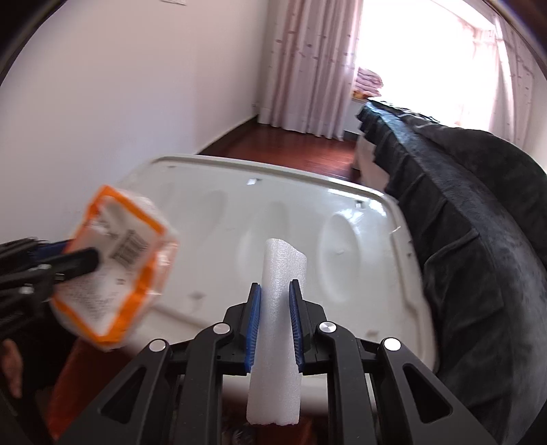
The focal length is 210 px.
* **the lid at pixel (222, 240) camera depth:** 12.3 inches
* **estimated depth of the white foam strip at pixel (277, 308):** 4.8 inches
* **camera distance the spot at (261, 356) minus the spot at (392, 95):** -55.5 inches
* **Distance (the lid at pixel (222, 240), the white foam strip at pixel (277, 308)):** 8.3 inches
